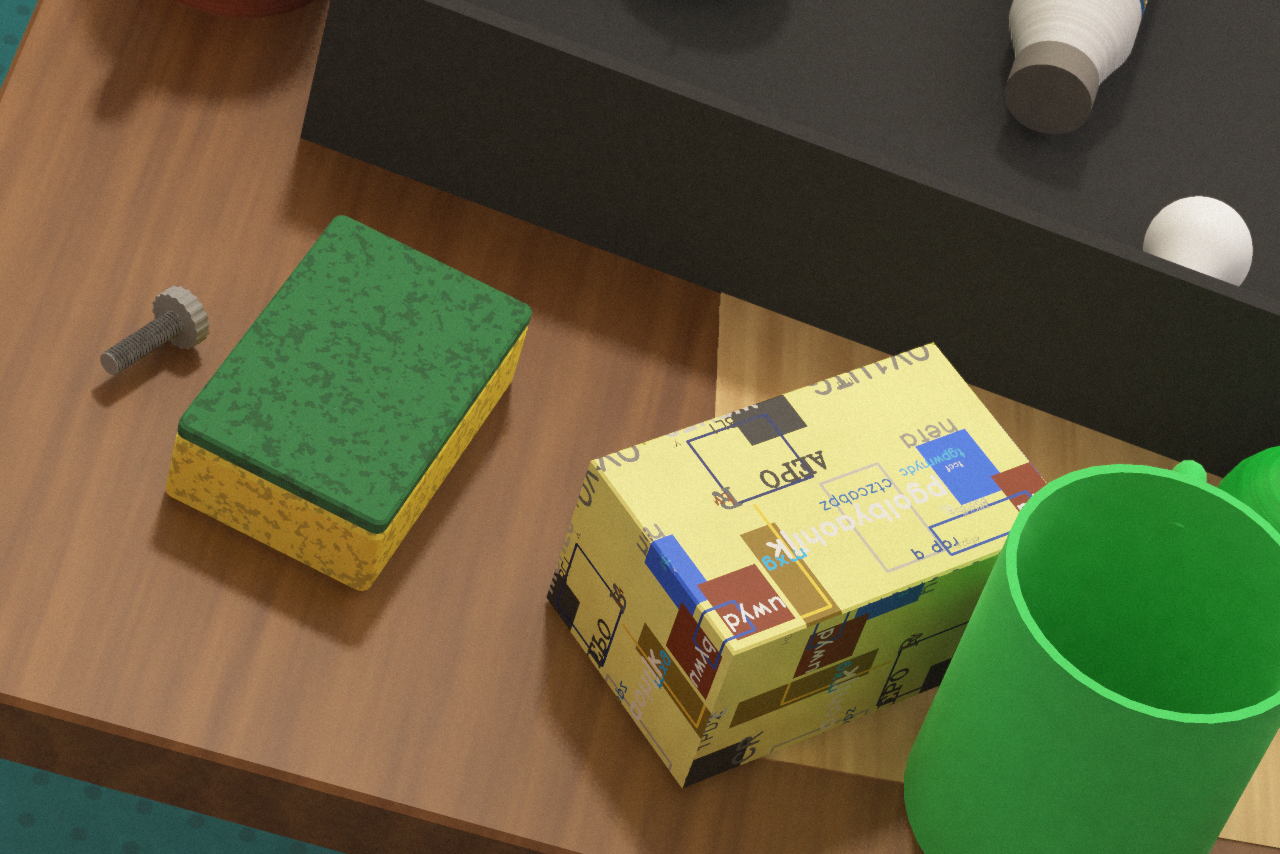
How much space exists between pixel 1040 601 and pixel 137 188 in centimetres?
31.9

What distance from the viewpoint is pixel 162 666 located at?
1.15 meters

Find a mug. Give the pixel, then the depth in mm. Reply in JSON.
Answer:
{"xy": [1137, 626], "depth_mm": 1179}

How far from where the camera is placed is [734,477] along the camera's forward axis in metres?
1.15

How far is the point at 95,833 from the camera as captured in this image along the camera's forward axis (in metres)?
1.98

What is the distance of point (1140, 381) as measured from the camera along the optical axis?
4.165 ft

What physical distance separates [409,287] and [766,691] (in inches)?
6.97

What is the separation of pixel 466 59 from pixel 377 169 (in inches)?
2.39

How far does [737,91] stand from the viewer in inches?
53.34

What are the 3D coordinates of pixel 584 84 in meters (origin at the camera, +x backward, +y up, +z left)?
(-1.249, 0.107, 0.017)

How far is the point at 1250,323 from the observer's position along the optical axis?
1240mm

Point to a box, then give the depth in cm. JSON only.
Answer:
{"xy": [790, 559], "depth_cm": 113.8}

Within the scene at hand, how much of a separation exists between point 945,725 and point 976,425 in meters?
0.10

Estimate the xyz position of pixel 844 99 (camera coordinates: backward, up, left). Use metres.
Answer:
(-1.364, 0.111, -0.070)

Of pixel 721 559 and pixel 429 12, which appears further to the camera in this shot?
pixel 429 12

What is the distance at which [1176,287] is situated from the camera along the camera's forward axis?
1238 millimetres

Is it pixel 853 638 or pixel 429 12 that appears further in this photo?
pixel 429 12

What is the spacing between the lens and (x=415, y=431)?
3.875 feet
